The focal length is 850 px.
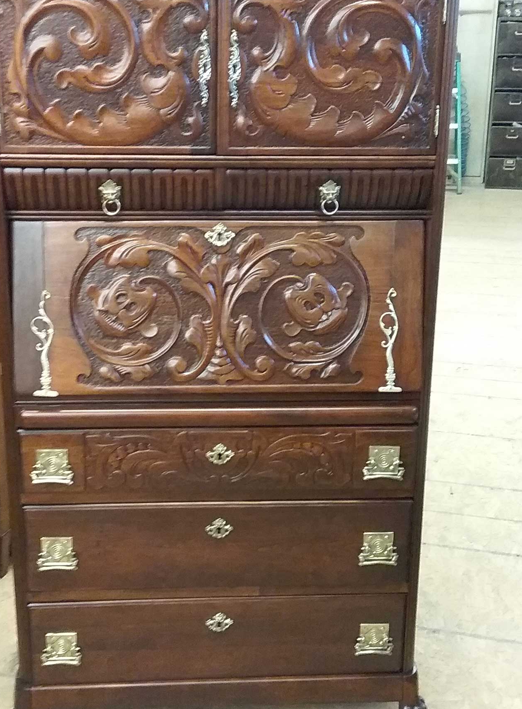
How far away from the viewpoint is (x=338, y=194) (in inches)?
52.8

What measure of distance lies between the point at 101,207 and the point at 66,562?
0.62 metres

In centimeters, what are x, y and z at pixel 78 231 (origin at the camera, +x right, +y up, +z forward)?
(-29, 20, 132)

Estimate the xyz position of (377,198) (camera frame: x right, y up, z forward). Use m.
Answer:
(0.19, 0.25, 1.35)

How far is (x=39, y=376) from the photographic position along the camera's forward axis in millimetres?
1364

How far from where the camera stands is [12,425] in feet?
4.59

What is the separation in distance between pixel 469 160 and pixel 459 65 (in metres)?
0.85

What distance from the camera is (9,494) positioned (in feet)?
4.74

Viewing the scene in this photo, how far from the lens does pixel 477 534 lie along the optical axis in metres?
2.31

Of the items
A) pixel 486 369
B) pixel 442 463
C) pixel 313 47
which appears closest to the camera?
pixel 313 47

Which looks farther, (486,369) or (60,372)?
(486,369)

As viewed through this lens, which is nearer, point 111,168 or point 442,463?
point 111,168

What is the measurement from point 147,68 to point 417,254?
1.70 ft

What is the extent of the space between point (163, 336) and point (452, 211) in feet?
17.9

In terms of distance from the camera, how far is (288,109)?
50.3 inches

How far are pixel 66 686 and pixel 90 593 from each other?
0.19 metres

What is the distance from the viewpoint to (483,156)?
763 centimetres

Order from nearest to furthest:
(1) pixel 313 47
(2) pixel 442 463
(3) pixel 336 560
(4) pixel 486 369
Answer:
(1) pixel 313 47 < (3) pixel 336 560 < (2) pixel 442 463 < (4) pixel 486 369

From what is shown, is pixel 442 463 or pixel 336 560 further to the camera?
pixel 442 463

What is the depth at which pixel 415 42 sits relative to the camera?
4.16ft

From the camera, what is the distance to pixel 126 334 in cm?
137

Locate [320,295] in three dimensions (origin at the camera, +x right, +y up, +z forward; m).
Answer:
(0.10, 0.10, 1.38)

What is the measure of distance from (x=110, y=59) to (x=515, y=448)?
1.98 meters
